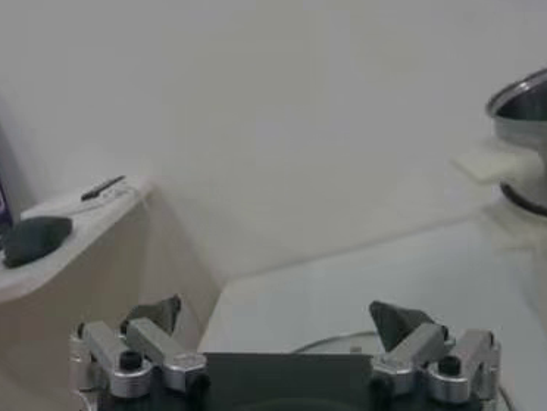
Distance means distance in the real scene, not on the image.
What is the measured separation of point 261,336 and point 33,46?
57.4 cm

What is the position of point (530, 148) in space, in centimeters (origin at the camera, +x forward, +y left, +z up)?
(36.1, -19.0, 4.3)

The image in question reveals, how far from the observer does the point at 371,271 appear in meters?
0.693

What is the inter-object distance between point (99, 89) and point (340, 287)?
0.484 m

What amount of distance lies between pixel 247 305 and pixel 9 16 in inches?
23.16

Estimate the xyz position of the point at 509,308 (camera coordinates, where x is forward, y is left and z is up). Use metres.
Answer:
(0.521, -0.250, -0.108)

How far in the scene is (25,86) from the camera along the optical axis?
0.773 metres

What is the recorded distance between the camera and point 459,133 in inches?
28.06

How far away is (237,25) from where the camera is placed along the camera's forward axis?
2.308 ft

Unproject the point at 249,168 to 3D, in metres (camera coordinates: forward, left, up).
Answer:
(0.768, 0.039, 0.059)

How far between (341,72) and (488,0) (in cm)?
21.7

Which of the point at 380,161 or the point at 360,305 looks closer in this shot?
the point at 360,305

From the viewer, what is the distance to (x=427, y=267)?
0.655 m

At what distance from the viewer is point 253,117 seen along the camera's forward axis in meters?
0.741

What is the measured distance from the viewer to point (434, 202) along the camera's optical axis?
2.454ft

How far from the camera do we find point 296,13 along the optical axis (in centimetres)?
68.8

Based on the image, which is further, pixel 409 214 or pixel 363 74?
pixel 409 214

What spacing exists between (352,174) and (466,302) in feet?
0.879

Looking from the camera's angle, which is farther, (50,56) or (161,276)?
(161,276)

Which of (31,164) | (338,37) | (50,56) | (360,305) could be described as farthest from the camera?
(31,164)

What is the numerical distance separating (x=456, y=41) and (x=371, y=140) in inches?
7.05

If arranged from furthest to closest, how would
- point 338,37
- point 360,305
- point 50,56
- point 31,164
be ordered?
point 31,164 → point 50,56 → point 338,37 → point 360,305

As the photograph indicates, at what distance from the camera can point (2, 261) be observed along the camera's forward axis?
58.8 centimetres
